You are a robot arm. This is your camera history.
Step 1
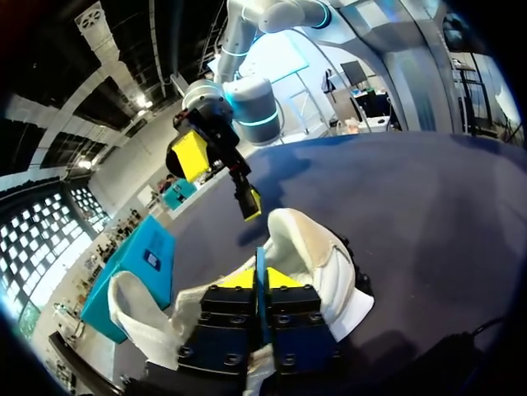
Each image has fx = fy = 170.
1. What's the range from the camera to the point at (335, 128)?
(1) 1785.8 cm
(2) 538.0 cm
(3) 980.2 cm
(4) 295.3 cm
(4)
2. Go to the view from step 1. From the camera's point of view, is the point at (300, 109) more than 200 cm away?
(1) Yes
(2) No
(1)
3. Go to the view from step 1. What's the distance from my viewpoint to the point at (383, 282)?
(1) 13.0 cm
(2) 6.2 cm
(1)
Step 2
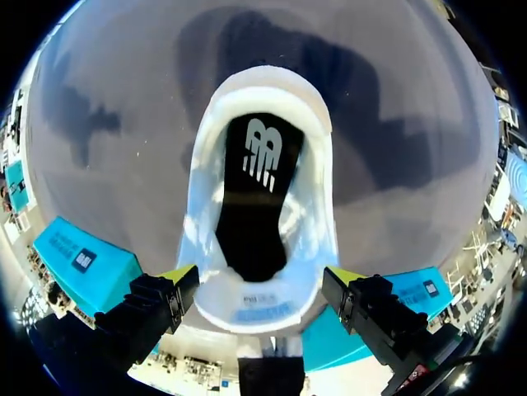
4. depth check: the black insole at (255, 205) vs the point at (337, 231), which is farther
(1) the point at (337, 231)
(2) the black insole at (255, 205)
(1)
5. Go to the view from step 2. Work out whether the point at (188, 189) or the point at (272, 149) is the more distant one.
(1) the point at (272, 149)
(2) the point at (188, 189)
(2)
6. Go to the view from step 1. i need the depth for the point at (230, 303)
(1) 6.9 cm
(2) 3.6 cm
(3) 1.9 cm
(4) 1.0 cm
(1)
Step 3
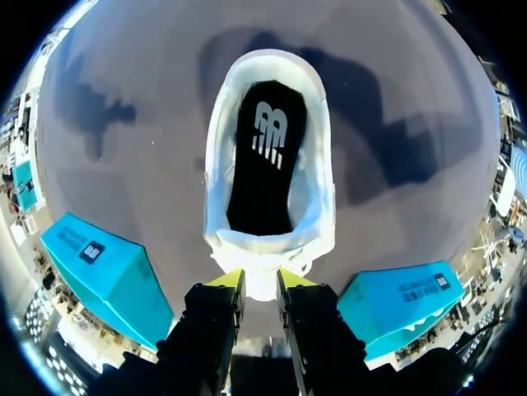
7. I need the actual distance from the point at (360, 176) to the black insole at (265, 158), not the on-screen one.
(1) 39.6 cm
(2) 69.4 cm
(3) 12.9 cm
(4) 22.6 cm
(3)
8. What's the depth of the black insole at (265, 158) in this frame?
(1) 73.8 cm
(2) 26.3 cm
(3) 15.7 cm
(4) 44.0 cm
(3)
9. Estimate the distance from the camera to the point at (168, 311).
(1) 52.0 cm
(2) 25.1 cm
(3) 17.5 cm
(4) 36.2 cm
(4)
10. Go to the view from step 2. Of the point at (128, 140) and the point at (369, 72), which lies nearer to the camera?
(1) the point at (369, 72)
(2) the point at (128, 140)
(1)
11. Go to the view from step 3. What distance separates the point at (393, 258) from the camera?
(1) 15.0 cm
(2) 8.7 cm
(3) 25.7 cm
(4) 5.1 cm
(3)
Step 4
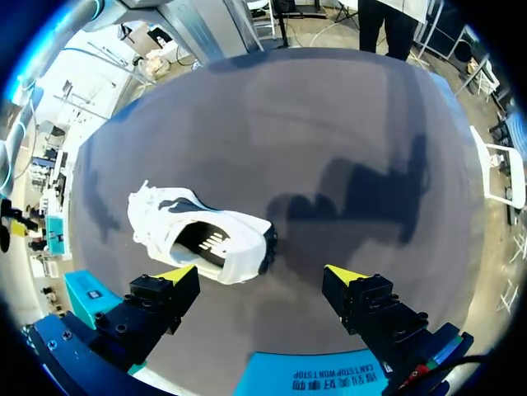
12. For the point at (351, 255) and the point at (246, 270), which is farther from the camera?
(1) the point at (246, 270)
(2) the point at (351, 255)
(2)
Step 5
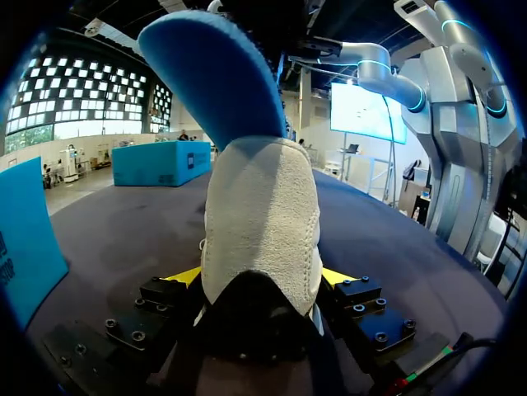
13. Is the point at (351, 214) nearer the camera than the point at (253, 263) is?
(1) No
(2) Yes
(1)
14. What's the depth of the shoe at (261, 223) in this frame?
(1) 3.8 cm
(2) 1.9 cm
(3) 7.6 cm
(3)
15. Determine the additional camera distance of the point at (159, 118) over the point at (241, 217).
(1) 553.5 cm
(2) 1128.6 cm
(1)
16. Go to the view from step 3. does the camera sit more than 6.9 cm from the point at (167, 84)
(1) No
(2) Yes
(2)
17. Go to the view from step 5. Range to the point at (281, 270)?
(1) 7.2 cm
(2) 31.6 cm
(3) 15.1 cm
(1)
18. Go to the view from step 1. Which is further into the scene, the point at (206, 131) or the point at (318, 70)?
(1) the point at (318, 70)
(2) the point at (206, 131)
(1)
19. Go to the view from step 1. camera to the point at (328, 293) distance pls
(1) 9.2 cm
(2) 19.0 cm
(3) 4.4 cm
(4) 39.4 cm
(1)
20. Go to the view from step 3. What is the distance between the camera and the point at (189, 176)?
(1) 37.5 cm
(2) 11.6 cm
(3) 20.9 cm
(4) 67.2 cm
(3)
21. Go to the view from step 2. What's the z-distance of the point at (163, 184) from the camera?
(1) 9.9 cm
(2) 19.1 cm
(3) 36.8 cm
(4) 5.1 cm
(2)
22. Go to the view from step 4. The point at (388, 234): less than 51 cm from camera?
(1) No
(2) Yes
(2)
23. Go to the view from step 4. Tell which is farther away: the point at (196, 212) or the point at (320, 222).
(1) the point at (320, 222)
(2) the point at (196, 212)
(1)
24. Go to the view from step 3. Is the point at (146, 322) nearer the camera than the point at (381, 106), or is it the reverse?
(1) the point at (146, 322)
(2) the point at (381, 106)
(2)
